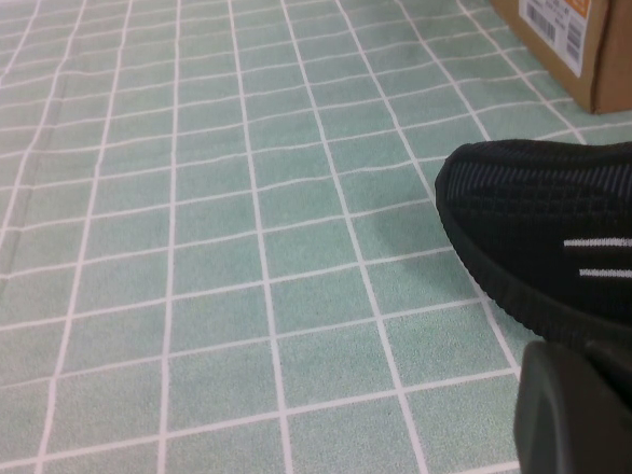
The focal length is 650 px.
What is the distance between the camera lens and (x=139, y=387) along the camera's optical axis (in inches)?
10.76

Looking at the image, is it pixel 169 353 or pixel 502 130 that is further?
pixel 502 130

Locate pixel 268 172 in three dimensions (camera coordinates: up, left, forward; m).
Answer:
(0.038, 0.028, 0.387)

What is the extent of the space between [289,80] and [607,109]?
21.4 cm

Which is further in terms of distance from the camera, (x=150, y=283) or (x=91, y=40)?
(x=91, y=40)

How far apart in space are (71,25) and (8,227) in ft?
0.992

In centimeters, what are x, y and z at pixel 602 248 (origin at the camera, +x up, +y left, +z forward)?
(-0.4, -10.8, 24.8)

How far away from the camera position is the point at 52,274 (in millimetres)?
336

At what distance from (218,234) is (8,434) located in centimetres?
13.7

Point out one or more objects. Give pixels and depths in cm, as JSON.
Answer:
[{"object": "white label", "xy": [551, 17], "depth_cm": 42.5}]

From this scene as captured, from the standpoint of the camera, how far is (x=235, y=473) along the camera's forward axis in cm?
23.8

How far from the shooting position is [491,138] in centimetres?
39.1

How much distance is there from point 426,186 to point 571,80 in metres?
0.131

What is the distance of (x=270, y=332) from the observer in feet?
0.949

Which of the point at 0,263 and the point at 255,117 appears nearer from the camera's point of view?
the point at 0,263

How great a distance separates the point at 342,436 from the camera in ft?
0.803

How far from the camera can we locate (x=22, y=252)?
0.352 meters

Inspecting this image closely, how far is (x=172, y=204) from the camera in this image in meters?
0.372
